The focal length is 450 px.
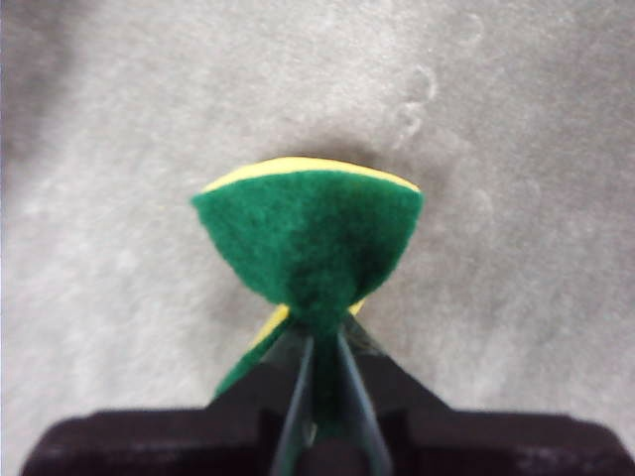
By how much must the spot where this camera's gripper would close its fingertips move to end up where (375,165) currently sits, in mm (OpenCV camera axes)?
(17, -50, 19)

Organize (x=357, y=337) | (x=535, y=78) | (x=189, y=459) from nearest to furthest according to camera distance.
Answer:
(x=189, y=459) → (x=357, y=337) → (x=535, y=78)

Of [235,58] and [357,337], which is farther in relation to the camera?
[235,58]

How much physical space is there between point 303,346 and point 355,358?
0.013m

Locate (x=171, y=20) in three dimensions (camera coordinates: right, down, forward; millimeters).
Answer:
(-53, -75, 155)

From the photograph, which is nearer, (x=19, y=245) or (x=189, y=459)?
(x=189, y=459)

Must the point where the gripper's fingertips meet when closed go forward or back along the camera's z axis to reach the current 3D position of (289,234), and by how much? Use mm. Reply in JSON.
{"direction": "back", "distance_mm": 19}

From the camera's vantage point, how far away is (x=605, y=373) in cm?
14.9

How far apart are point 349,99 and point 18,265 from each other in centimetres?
13.2

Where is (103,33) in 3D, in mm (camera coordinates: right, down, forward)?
(-77, -71, 157)

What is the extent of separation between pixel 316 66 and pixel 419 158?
0.047 m

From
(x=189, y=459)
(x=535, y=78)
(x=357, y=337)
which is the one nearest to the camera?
(x=189, y=459)

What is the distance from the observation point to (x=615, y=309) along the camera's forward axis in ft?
0.487

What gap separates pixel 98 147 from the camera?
158mm

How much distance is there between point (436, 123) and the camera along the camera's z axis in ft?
0.495

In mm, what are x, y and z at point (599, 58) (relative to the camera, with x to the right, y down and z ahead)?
(90, -59, 147)

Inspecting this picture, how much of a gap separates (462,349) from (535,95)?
88 millimetres

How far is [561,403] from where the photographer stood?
0.493ft

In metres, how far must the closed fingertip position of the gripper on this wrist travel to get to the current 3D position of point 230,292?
0.040

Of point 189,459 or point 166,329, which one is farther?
point 166,329

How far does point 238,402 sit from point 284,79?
0.110 meters

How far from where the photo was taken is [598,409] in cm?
14.9

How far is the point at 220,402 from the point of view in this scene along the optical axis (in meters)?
0.081

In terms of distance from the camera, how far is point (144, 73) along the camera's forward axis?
157mm

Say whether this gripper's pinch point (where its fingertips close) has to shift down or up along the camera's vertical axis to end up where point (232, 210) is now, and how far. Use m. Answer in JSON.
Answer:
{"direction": "up", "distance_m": 0.033}

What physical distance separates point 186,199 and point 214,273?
0.091 ft

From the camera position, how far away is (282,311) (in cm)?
14.6
